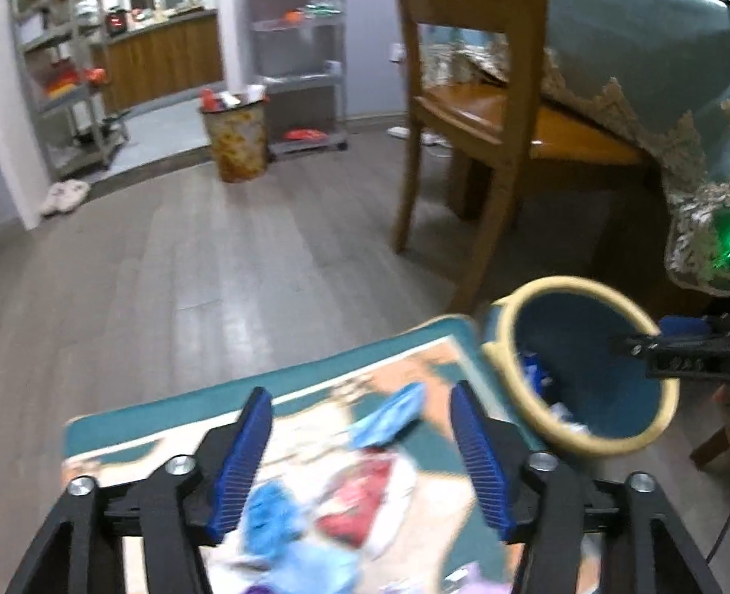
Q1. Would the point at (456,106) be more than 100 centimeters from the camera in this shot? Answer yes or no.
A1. No.

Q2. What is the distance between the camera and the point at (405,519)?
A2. Roughly 28.1 centimeters.

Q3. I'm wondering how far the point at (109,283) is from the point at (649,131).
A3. Roughly 132.4 centimeters.

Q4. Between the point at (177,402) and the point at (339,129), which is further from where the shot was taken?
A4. The point at (339,129).

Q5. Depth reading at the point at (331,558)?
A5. Roughly 23.8 centimeters.

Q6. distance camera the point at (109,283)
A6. Roughly 86.0 centimeters.

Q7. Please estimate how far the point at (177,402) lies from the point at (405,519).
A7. Roughly 26.9 centimeters.

